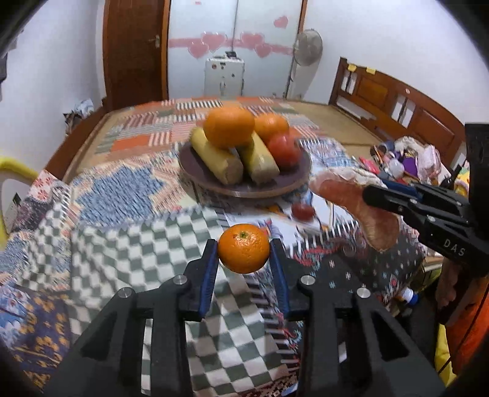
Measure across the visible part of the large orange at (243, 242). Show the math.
True size ≈ 3.1 cm
Edge pixels: (243, 223), (243, 273)
Size in pixels = 273 - 223 = 50 px
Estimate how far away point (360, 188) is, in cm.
14.2
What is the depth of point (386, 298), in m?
0.133
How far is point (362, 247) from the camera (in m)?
0.184
